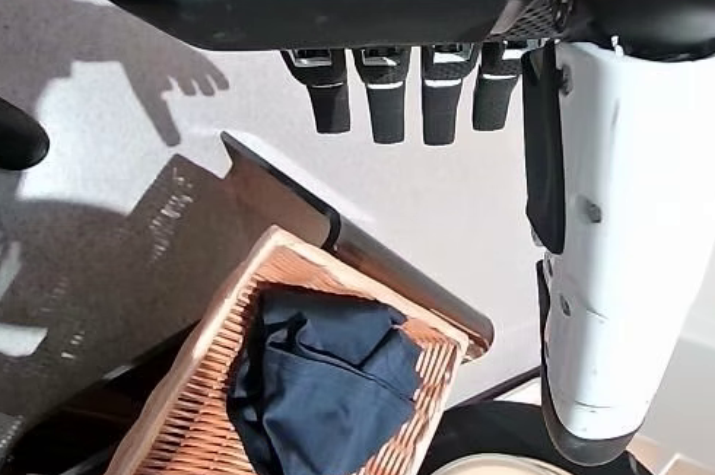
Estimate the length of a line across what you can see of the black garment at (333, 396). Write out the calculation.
Physical size: about 14.0 cm
Opposite edges: (231, 379), (411, 410)
Size in the image = sqrt((411 - 231)^2 + (410 - 379)^2) = 183 px
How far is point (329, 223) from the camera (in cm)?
35.1
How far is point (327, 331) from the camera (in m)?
0.32
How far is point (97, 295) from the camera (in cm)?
47.9
